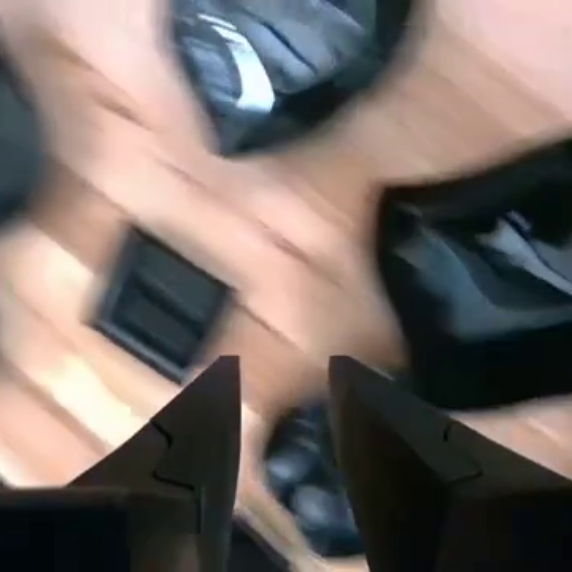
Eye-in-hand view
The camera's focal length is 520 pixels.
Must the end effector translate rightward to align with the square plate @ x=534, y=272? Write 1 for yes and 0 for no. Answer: 1
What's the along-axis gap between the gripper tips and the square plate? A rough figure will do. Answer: About 3 inches.
